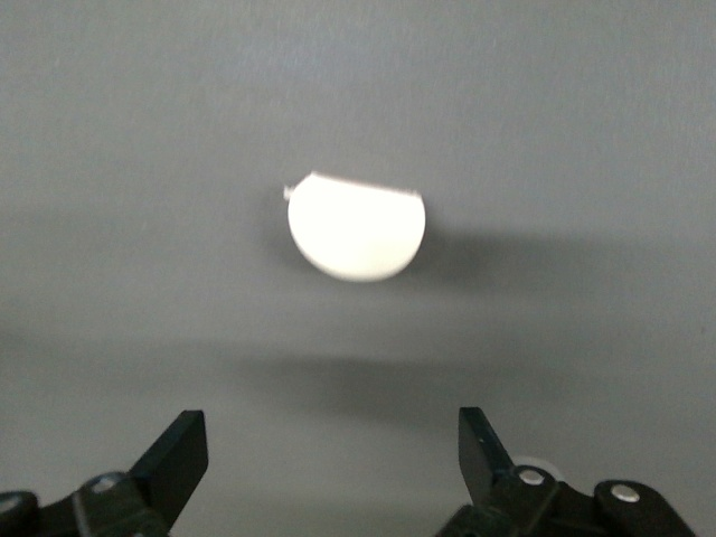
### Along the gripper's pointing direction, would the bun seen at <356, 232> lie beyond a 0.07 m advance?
no

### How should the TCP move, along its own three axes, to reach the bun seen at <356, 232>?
right: 0.008 m / up: 0.078 m / forward: 0.041 m

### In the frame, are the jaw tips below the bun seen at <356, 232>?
yes

